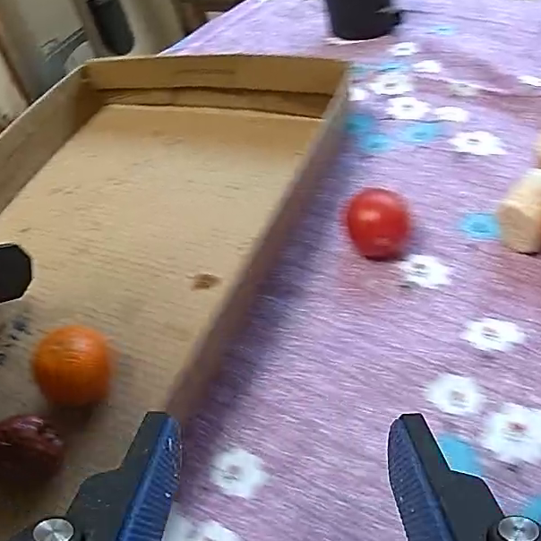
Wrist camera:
> For a 0.01 m opening, is the red tomato @ (378,219) narrow enough?
A) Yes
B) No
B)
> Need depth of the shallow cardboard box from the camera.
A) 0.213 m
B) 0.303 m
C) 0.106 m
D) 0.151 m
B)
> Camera-to-red tomato @ (378,219) range?
A) 0.227 m
B) 0.410 m
A)
